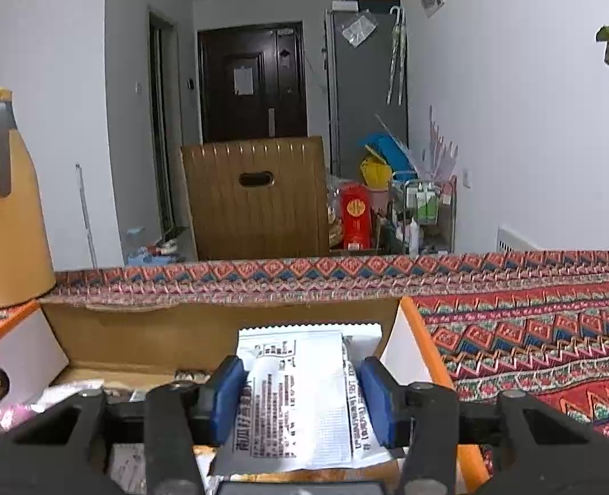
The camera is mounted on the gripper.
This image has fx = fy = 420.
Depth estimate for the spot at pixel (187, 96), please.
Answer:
Approximately 4216 mm.
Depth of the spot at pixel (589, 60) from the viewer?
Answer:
Approximately 781 mm.
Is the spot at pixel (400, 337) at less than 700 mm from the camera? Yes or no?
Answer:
Yes.
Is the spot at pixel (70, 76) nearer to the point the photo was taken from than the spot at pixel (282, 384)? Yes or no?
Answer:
No.
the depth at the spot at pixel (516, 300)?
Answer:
Approximately 456 mm.
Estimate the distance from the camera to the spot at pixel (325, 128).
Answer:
Approximately 4629 mm.
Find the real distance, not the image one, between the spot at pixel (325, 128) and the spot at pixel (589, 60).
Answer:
Approximately 3971 mm.
